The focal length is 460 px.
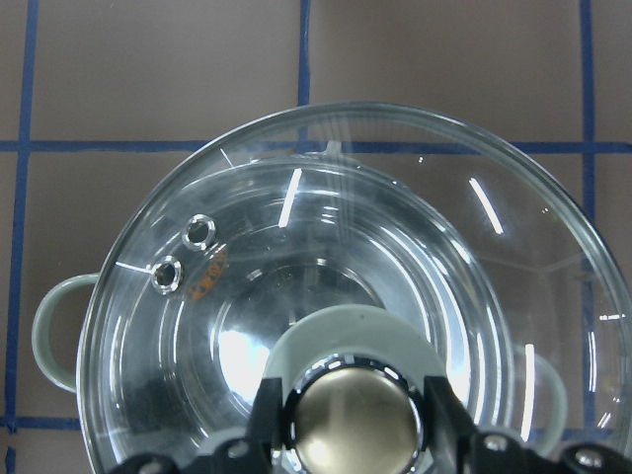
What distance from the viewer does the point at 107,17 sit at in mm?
427

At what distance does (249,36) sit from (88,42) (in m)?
0.151

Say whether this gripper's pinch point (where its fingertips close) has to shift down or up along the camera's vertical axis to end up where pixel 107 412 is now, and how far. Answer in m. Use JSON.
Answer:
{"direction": "down", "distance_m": 0.023}

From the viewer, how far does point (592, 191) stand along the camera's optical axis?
1.313ft

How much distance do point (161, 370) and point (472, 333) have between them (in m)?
0.164

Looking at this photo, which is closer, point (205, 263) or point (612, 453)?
point (612, 453)

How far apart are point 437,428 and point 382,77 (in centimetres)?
34.3

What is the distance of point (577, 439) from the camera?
0.355 meters

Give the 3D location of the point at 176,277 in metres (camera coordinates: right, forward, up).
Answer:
(-0.072, 0.234, -0.021)

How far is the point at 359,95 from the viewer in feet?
1.357

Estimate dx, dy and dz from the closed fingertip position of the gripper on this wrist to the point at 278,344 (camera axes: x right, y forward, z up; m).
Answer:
(-0.026, 0.008, 0.018)

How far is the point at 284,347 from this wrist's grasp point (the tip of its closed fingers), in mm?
30

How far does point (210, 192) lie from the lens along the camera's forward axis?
22.6cm

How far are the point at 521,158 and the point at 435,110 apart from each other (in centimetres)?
21.2

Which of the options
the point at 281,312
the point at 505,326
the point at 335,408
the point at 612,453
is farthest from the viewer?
the point at 281,312

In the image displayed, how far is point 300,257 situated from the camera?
0.259 metres

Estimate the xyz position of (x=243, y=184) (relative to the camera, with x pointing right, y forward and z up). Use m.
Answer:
(-0.038, 0.231, 0.027)

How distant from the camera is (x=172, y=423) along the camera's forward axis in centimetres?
22.9

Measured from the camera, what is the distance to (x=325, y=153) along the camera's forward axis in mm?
238

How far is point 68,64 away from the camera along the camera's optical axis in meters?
0.425

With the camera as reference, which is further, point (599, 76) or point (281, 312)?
point (599, 76)

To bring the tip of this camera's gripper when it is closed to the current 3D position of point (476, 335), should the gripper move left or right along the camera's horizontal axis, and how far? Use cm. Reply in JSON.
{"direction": "right", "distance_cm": 7.3}

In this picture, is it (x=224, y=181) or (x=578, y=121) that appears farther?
(x=578, y=121)

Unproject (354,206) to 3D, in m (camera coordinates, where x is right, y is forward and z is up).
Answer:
(0.019, 0.247, 0.016)

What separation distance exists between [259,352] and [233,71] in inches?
10.85

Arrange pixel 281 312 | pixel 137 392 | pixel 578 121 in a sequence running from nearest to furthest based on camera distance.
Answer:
pixel 137 392, pixel 281 312, pixel 578 121

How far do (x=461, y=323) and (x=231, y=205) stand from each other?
0.138 m
